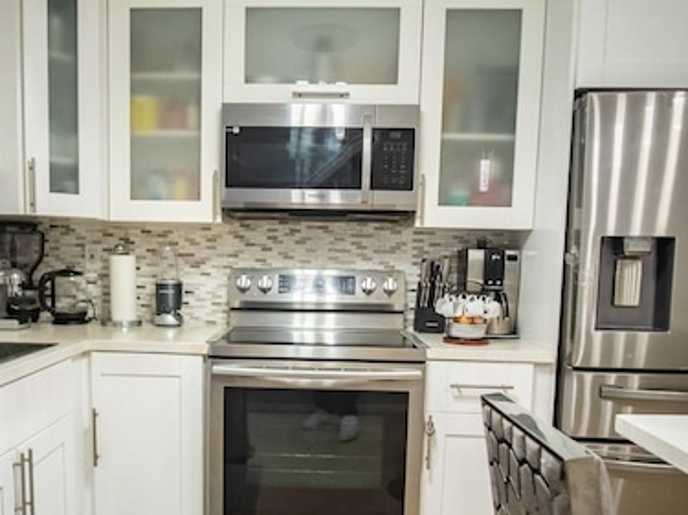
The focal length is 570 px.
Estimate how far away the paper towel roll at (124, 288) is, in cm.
233.8
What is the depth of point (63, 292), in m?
2.492
